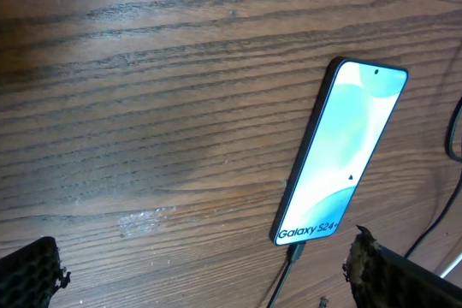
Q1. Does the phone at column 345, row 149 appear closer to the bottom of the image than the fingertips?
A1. no

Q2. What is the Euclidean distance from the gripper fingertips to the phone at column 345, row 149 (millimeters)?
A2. approximately 171 mm

